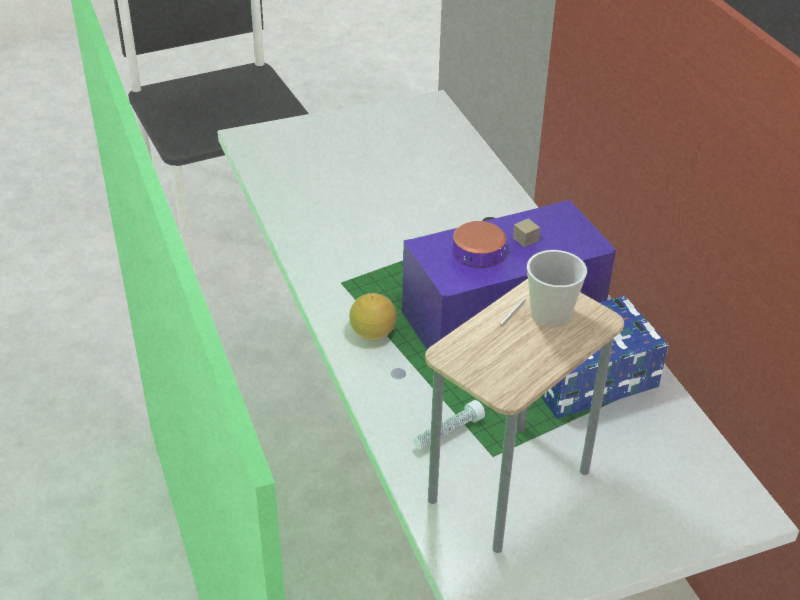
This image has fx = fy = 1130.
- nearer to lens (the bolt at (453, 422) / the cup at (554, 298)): cup
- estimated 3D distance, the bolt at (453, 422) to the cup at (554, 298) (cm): 36
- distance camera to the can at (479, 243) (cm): 180
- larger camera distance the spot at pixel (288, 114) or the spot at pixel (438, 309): spot at pixel (288, 114)
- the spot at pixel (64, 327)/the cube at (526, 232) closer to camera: cube at (526, 232)
